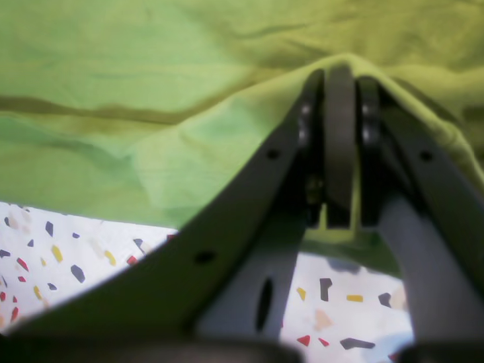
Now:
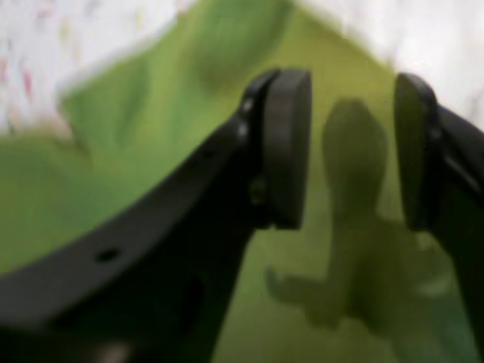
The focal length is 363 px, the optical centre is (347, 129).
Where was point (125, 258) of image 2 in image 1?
on the gripper
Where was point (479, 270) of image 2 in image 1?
on the gripper
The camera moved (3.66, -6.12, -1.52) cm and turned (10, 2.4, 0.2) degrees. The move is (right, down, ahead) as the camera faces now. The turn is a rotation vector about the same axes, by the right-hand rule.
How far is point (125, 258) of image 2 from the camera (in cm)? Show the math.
Match in image 1: it moves with the camera, so can't triangulate
Depth by eye ≈ 5.5 cm
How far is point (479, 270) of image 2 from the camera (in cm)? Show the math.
Match in image 1: it moves with the camera, so can't triangulate
Depth by eye ≈ 7.7 cm
